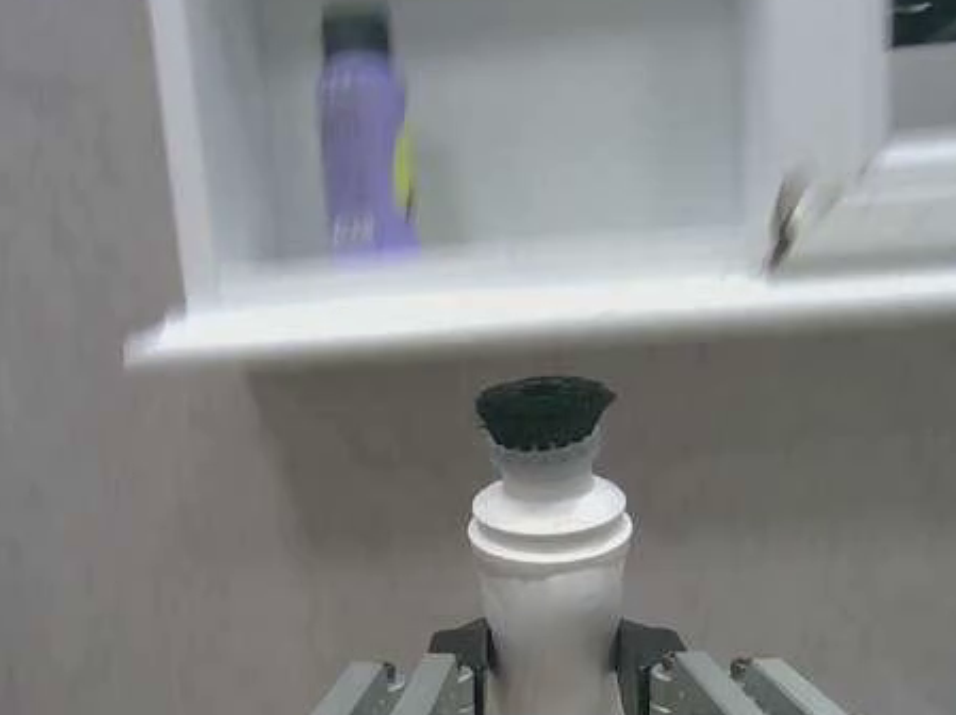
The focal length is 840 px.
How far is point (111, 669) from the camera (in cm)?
53.8
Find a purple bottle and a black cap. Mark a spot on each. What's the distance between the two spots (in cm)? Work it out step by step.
Purple bottle: pixel (363, 94), depth ≈ 37.9 cm
Black cap: pixel (352, 20), depth ≈ 37.8 cm
Difference in the image plane ≈ 3.4 cm
Depth difference = 37.9 − 37.8 = 0.1 cm
Total distance = √(difference in the image plane² + depth difference²) = √(3.4² + 0.1²) = 3.4 cm
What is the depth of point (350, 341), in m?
0.362
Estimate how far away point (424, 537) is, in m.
0.501
